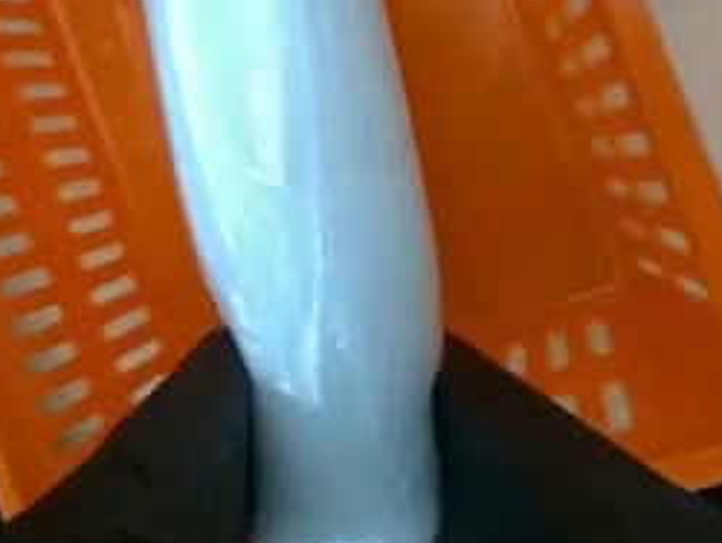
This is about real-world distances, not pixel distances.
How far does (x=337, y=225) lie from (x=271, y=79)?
0.015 meters

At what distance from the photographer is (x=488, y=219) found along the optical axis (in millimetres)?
210

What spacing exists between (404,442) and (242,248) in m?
0.024

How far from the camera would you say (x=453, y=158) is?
8.22 inches

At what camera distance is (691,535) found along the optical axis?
0.067 m

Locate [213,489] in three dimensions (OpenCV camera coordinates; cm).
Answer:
(-1.1, 1.6, 6.8)

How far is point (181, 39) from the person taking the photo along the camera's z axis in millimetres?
89

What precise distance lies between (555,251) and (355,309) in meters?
0.127

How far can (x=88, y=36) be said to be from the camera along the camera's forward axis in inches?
8.61

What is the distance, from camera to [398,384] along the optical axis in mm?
91

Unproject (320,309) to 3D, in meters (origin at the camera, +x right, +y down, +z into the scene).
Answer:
(-0.004, 0.003, 0.089)

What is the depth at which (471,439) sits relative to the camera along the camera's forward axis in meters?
0.081

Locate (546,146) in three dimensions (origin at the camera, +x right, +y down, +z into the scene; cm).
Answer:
(3.8, -2.7, 20.5)

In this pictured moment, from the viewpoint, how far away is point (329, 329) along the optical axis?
8.9 centimetres

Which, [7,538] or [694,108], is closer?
[7,538]

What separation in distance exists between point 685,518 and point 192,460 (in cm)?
3.5

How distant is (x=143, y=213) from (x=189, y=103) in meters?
0.136

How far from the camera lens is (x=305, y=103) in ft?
0.287
